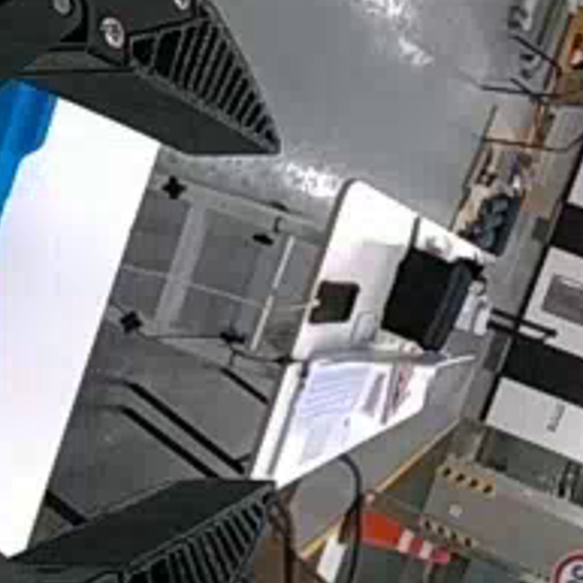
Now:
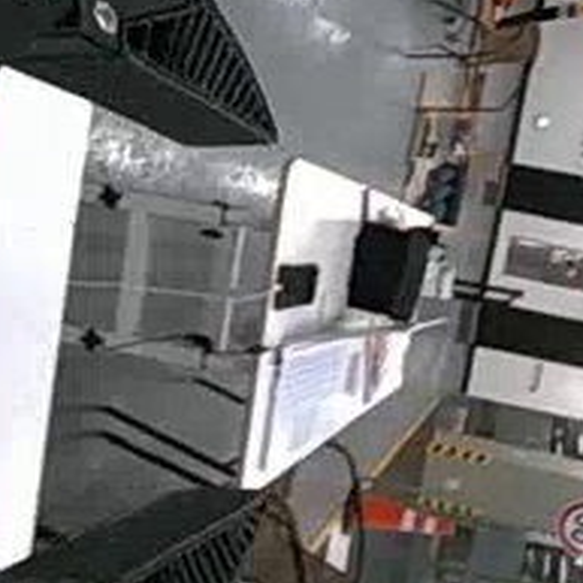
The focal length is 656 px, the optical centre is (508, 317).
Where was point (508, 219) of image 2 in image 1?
[554, 256]
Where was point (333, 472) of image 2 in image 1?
[339, 482]
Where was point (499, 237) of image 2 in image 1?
[542, 273]
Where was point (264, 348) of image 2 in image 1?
[292, 360]
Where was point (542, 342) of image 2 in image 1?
[568, 384]
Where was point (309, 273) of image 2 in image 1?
[349, 291]
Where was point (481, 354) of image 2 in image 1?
[506, 386]
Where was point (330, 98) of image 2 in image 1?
[401, 117]
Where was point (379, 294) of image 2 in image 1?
[413, 321]
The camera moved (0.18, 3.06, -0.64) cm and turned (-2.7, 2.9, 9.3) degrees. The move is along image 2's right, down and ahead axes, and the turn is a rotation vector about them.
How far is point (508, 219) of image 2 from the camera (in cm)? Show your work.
Same point in image 1: (554, 256)
Lens distortion: small
With the camera's turn undone = (554, 256) rotated by (2.7, -2.9, -9.3) degrees = (508, 221)
Parallax in y = 221 - 219 = 2 px, too small to triangulate
Depth by eye ~ 927.9 cm
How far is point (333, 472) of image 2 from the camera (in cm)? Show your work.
Same point in image 1: (339, 482)
Lens distortion: small
With the camera's turn undone = (339, 482) rotated by (2.7, -2.9, -9.3) degrees = (332, 479)
Parallax in y = 479 - 472 = 7 px, too small to triangulate
Depth by eye ~ 447.0 cm
